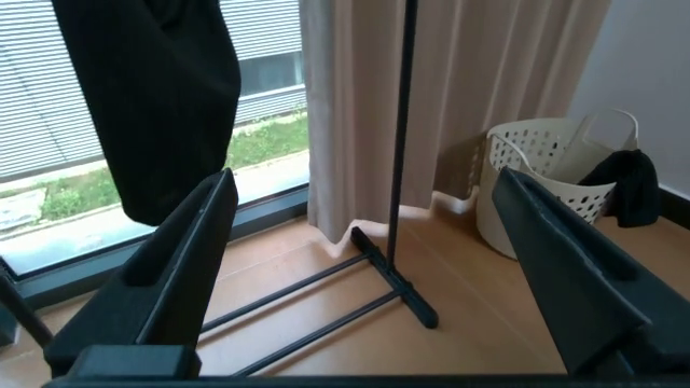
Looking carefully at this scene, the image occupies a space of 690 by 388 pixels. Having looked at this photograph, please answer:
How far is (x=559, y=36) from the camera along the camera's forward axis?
1192 mm

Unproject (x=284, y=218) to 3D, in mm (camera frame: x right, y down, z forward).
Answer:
(-191, 88, 1250)

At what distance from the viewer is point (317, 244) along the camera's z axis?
1.20 meters

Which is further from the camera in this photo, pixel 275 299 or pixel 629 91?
pixel 629 91

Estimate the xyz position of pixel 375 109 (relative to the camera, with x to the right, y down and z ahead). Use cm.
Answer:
(10.5, -23.5, 98.8)

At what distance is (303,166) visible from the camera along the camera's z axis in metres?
1.26

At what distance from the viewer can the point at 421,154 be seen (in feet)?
3.82

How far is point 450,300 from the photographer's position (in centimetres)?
100.1

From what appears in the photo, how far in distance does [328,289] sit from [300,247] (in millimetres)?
201

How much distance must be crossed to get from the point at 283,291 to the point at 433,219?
615mm

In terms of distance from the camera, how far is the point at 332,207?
3.488ft

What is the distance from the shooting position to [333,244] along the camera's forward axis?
114.5 cm

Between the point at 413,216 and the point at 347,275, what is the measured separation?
1.235ft

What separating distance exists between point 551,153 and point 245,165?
3.447ft

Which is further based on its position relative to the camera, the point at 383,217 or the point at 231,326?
the point at 383,217

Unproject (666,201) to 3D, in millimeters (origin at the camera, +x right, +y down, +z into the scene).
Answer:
(1178, 29, 1238)

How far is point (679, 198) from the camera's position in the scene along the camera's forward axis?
3.959 feet

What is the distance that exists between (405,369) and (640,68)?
1289 mm

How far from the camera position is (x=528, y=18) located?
1048 mm

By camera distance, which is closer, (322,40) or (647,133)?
(322,40)

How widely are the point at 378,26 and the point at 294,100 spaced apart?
36.7 cm
